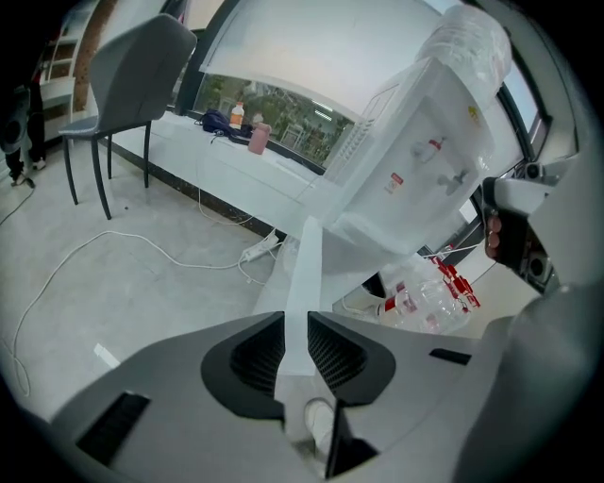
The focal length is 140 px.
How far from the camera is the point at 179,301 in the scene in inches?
14.89

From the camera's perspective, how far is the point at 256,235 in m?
0.768

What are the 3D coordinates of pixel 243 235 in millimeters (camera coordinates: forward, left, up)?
(728, 301, 37)

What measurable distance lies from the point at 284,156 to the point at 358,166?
0.693m

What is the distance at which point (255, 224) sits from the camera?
0.742 metres

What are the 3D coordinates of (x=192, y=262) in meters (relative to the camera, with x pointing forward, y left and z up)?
(0.492, 0.432, -0.082)

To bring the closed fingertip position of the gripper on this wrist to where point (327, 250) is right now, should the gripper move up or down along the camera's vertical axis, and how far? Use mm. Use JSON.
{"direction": "up", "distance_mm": 31}

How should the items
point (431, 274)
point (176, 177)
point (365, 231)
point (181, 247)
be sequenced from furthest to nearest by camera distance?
point (176, 177), point (431, 274), point (181, 247), point (365, 231)

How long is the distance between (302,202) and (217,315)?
56.5cm

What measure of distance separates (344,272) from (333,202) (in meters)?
0.293

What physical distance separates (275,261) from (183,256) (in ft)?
1.323

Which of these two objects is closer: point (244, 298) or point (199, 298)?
point (199, 298)

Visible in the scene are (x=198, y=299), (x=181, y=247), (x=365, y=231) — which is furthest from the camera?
(x=181, y=247)

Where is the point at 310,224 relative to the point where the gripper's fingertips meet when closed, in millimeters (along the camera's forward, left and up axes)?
(213, -15, 95)

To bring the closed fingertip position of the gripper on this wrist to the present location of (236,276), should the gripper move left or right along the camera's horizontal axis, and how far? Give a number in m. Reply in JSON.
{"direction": "left", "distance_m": 0.274}

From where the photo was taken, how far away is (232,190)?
649 millimetres

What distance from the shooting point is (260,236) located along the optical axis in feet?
2.561

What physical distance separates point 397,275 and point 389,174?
0.760 metres

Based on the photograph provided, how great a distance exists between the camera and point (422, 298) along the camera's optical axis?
45.7 cm

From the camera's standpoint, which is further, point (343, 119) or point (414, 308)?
point (343, 119)

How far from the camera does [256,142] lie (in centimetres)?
55.5

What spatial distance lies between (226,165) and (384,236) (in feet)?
2.306

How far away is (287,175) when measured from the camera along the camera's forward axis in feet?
1.906

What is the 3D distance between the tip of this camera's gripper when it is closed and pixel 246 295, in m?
0.491

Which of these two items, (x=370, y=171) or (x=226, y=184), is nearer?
(x=370, y=171)

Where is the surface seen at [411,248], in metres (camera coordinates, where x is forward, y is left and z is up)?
(0.344, -0.310, -0.017)

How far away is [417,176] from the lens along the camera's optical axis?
24.9 centimetres
